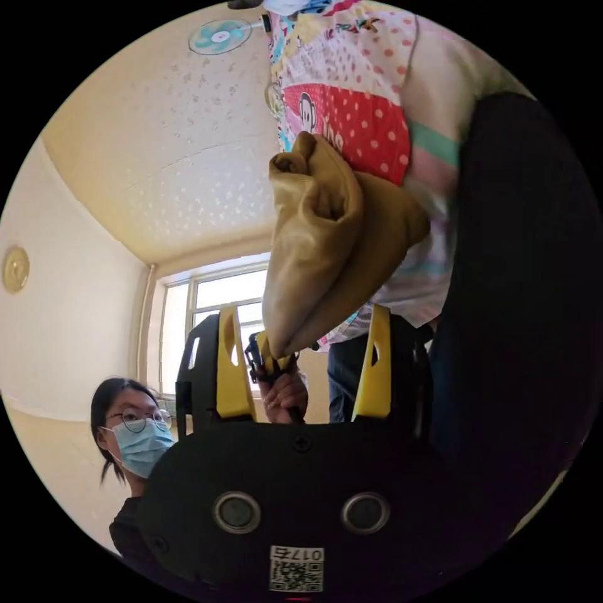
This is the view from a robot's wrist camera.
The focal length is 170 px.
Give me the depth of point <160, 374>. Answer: About 81.1 in.
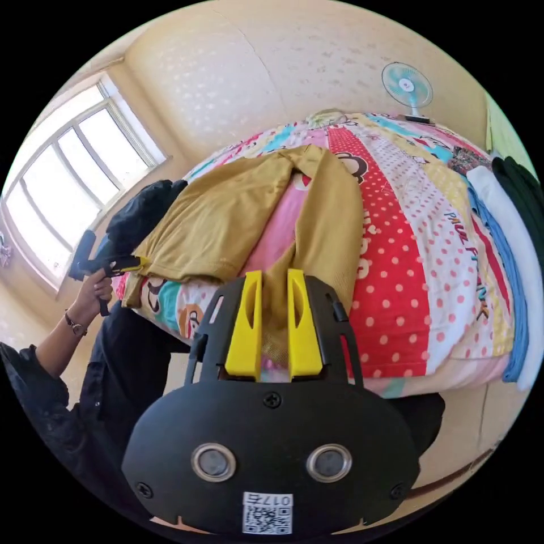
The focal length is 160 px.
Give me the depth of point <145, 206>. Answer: About 17.8 in.
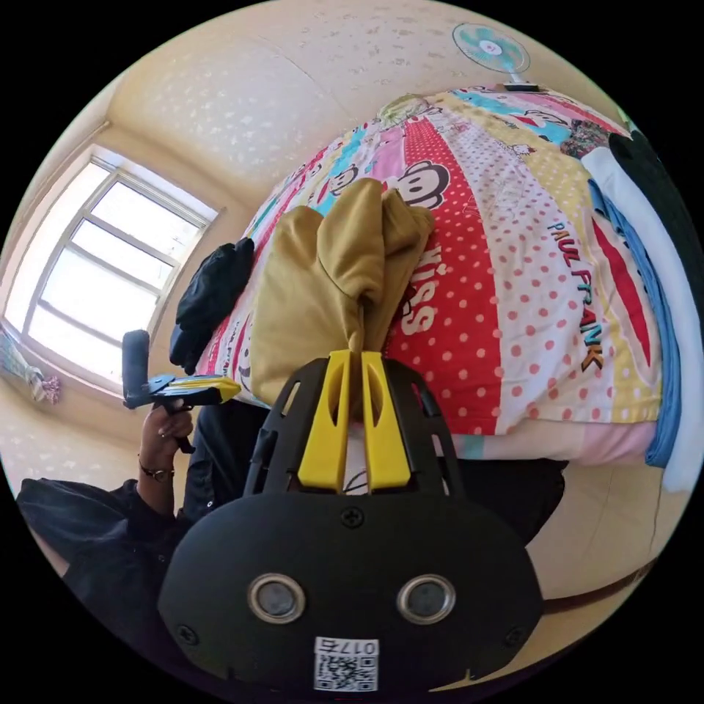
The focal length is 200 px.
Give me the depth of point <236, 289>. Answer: About 24.8 in.
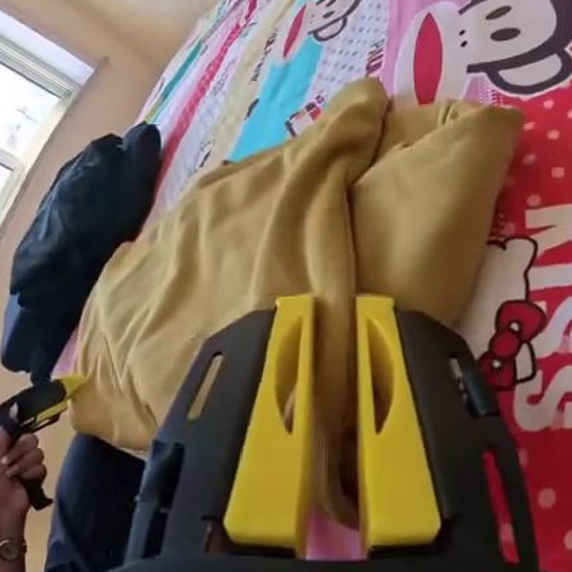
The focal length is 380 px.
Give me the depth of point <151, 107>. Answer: About 48.3 in.
